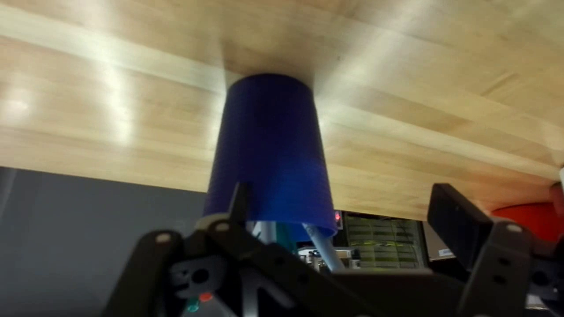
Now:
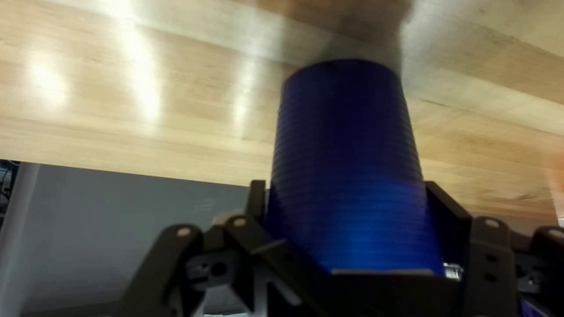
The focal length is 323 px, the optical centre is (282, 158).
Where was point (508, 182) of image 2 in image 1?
[422, 189]
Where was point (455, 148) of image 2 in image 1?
[368, 159]
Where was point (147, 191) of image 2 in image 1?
[117, 206]
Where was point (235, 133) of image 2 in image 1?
[200, 144]
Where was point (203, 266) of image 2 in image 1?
on the gripper
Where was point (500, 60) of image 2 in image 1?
[368, 98]
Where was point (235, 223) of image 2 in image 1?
on the gripper
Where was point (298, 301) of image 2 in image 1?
on the gripper
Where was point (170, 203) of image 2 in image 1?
[140, 218]
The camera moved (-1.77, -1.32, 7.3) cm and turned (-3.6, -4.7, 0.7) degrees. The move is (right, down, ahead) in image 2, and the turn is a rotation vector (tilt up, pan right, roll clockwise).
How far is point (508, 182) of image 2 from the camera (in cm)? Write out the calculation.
In image 1: (422, 189)
Lens distortion: small
Corrected for the turn = (422, 189) rotated by (3.6, 4.7, -0.7) degrees = (454, 168)
Disparity in x = 454 - 508 = -54 px
Pixels from centre = 454 - 282 = 172 px
Depth = (focal length * move right - pixels from centre * move ahead) / disparity = (323 * (-1.77) - 172 * 7.3) / (-54) = (-571.71 - 1255.6) / (-54) = -1827.31 / (-54) = 33.8 cm
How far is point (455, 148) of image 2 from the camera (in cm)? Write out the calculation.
In image 1: (368, 159)
Lens distortion: small
Corrected for the turn = (368, 159) rotated by (3.6, 4.7, -0.7) degrees = (397, 137)
Disparity in x = 397 - 455 = -58 px
Pixels from centre = 397 - 282 = 115 px
Depth = (focal length * move right - pixels from centre * move ahead) / disparity = (323 * (-1.77) - 115 * 7.3) / (-58) = (-571.71 - 839.5) / (-58) = -1411.21 / (-58) = 24.3 cm
